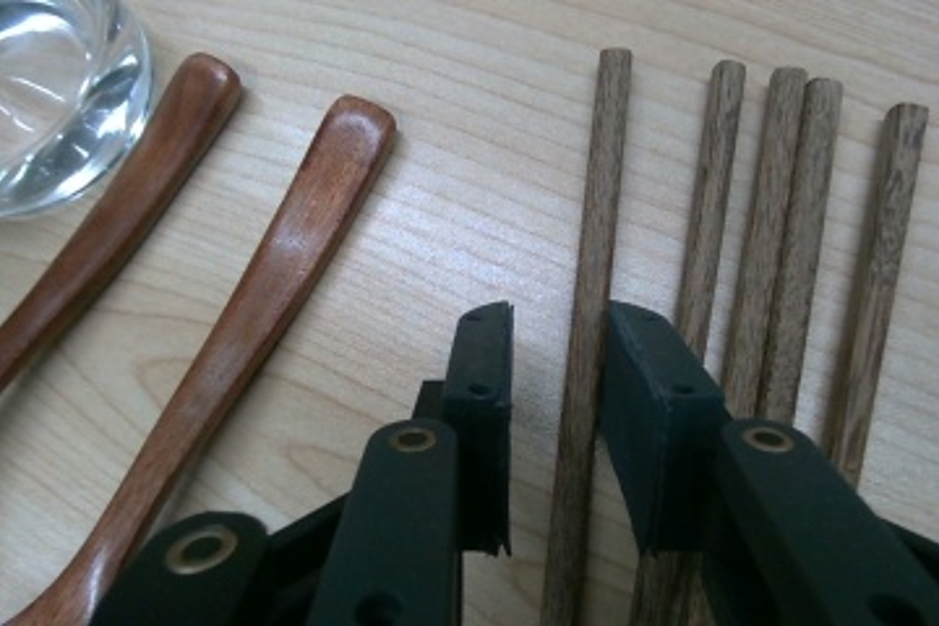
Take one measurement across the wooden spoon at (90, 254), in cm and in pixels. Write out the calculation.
Real size ≈ 1.1 cm
Opposite edges: (71, 241), (115, 272)
Size in pixels = √((115 - 71)² + (272 - 241)²) = 54 px
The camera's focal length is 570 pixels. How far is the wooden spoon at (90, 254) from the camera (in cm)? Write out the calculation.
Distance from the camera = focal length · real size / size in pixels = 570 · 1.1 / 54 = 11.6 cm
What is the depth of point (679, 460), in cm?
7.3
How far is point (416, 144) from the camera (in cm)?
12.8
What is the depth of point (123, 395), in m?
0.121
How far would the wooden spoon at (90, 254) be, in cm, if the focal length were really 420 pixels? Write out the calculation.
Distance from the camera = focal length · real size / size in pixels = 420 · 1.1 / 54 = 8.6 cm
